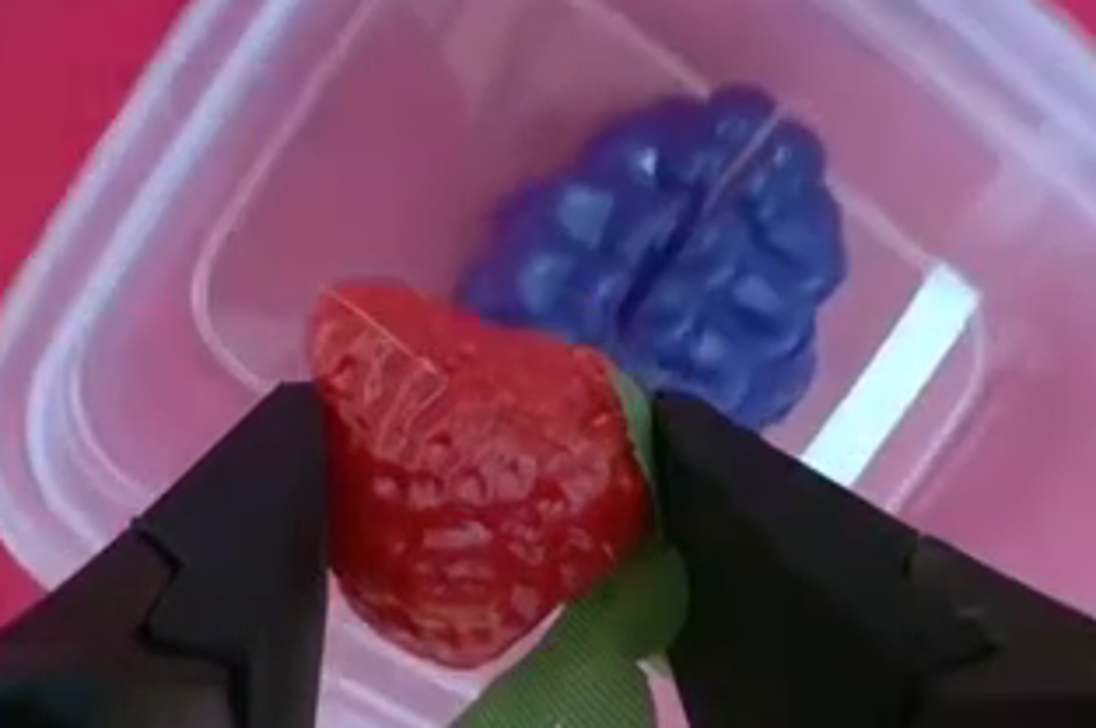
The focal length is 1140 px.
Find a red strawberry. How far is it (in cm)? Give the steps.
Position in the image: (484, 477)
Edges: (468, 317), (503, 652)
Size in the image = sqrt((503 - 468)^2 + (652 - 317)^2) = 337 px
Real size ≈ 2.9 cm
Depth = focal length * real size / size in the image = 1140 * 2.9 / 337 = 9.8 cm
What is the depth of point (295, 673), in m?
0.07
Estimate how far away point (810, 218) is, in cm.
16.0
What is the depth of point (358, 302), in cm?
10.5
